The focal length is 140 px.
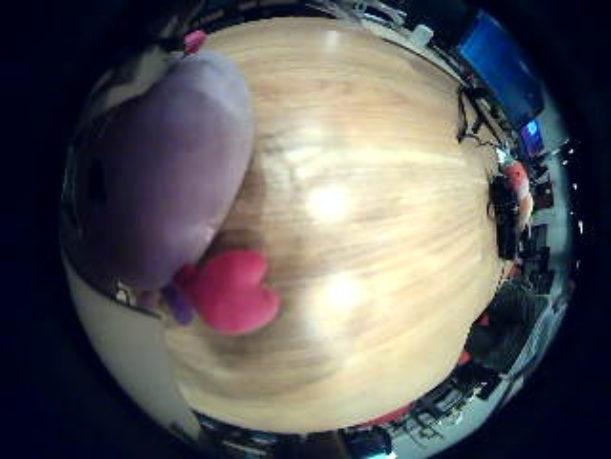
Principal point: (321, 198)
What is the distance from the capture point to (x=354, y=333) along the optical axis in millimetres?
74

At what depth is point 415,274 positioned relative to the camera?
0.084 m

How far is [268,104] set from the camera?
0.283 ft

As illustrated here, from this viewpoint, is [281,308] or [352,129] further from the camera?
[352,129]

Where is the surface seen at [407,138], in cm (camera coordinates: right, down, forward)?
(7.4, -6.1, 9.8)

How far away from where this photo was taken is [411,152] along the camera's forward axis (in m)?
0.097

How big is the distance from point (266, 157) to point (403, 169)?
0.313ft

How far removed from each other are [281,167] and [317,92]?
2.85 inches

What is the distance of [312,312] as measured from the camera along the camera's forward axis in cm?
7.3

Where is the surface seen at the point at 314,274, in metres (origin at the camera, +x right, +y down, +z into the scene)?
(-0.002, 0.035, 0.076)

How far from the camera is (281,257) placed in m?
0.075

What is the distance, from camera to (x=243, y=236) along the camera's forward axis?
0.074 m

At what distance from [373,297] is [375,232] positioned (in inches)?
1.63

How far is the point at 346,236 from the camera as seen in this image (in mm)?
81

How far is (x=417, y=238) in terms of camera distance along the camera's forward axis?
88 mm

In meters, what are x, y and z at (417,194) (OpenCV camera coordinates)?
(0.073, -0.013, 0.092)

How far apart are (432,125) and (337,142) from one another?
117 millimetres

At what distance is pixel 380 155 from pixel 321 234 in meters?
0.068

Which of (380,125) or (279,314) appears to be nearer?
(279,314)

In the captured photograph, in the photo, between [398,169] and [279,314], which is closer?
[279,314]

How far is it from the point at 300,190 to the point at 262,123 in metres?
0.055
